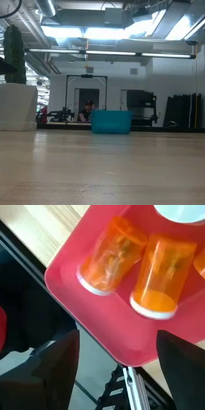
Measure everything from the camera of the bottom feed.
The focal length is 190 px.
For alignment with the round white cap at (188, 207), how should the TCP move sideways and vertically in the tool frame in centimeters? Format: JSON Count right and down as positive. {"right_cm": 3.5, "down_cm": -6.8}
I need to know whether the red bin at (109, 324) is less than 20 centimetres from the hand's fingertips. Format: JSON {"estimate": true}
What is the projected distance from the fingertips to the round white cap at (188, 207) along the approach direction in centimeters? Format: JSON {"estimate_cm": 1.6}
